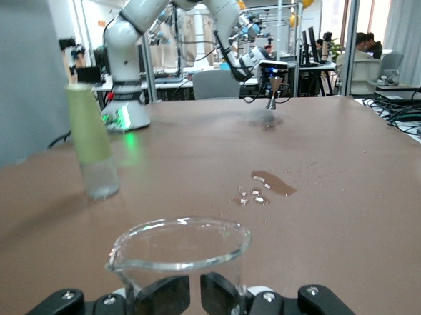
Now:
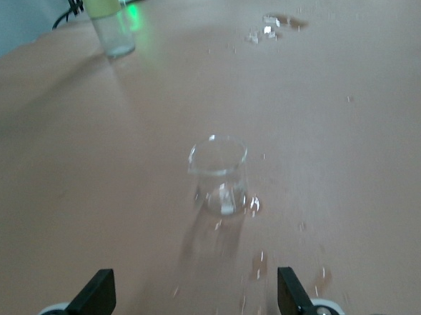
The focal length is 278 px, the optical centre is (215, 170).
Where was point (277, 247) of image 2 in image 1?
out of view
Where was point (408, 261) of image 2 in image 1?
out of view
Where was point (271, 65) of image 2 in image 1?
[258, 243]
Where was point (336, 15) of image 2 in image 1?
[322, 184]
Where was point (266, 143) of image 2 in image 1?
out of view
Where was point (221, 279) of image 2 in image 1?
out of view
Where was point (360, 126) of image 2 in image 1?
out of view
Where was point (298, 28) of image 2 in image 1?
[285, 193]
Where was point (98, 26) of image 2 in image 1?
[84, 170]
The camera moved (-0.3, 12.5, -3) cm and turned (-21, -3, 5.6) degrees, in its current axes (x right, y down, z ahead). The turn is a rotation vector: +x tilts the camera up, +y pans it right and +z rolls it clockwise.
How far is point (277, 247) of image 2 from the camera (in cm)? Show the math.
In image 1: out of view, so can't triangulate
Estimated depth ≈ 23.2 cm
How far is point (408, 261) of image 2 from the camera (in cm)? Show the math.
In image 1: out of view, so can't triangulate
Estimated depth ≈ 20.6 cm
